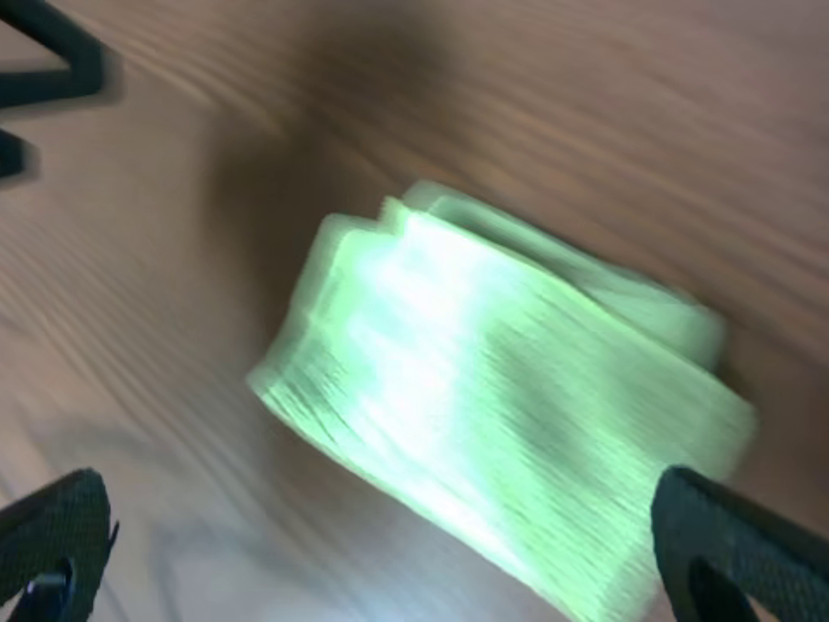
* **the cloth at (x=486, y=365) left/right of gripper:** right
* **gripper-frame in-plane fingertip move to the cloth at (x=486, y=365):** right 43 millimeters / down 37 millimeters
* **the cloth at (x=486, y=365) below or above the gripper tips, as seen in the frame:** above
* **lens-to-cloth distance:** 213 millimeters
